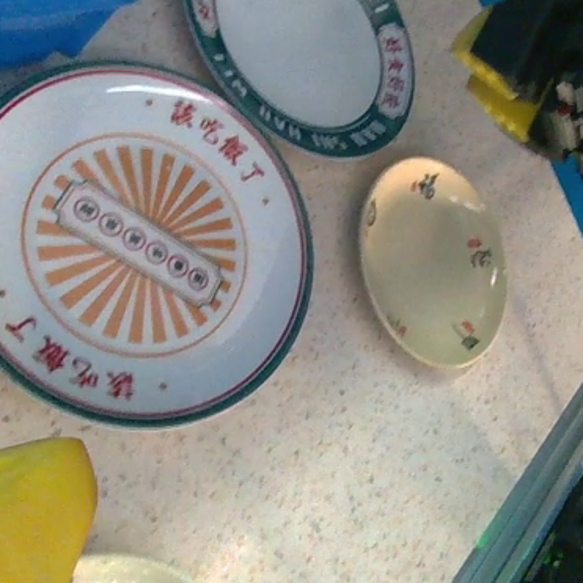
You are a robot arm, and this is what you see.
**How far must the end effector move forward until its tips are level with the white plate located at x=431, y=244? (in meters) Return JSON.**
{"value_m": 0.341}

**Operator question: is the white plate located at x=431, y=244 to the gripper's left in this view? Return JSON.**
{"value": false}

